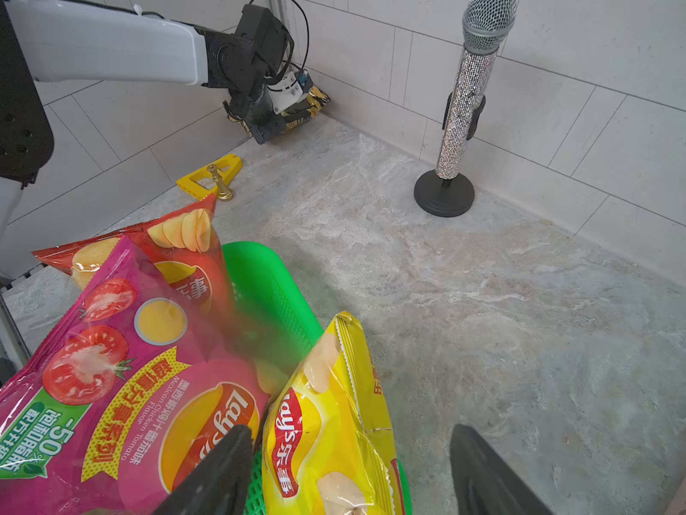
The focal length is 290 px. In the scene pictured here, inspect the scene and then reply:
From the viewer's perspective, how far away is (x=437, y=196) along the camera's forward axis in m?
0.544

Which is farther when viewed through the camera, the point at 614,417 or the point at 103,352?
the point at 614,417

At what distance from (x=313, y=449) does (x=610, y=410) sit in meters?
0.377

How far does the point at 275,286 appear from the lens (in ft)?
1.270

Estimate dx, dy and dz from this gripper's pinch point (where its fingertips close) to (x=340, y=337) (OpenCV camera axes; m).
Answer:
(-0.005, 0.004, 0.135)

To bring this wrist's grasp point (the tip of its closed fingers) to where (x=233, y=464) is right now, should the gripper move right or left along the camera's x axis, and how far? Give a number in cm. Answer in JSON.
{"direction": "left", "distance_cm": 3.1}

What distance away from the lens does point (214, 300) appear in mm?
321

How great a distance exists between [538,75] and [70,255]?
2.045 feet

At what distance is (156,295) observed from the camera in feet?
0.873

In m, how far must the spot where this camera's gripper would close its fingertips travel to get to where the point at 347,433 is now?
0.117

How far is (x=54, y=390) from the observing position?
8.38 inches

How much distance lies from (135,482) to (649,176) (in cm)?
68.1

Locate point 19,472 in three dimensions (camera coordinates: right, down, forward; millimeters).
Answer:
(-219, 136, 193)

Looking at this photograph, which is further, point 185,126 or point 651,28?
point 185,126

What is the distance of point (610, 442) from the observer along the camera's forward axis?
0.315 m

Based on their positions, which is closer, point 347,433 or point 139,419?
point 347,433

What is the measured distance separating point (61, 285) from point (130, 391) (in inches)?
16.80

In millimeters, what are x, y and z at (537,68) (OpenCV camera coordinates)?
(281, -252, 421)

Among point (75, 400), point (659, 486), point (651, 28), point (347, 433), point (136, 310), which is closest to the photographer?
point (347, 433)

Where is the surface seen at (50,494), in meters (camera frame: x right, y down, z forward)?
(-0.204, 0.154, 0.198)

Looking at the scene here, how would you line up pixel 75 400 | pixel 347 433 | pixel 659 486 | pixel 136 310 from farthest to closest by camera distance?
pixel 659 486
pixel 136 310
pixel 75 400
pixel 347 433

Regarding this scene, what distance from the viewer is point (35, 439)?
0.655 ft

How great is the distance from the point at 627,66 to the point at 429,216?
0.303m

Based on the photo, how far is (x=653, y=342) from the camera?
37.7 centimetres

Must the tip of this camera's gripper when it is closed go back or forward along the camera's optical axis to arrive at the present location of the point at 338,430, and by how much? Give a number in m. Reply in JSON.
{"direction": "forward", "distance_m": 0.105}

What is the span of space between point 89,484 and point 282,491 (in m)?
0.143

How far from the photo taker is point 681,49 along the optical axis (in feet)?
1.073
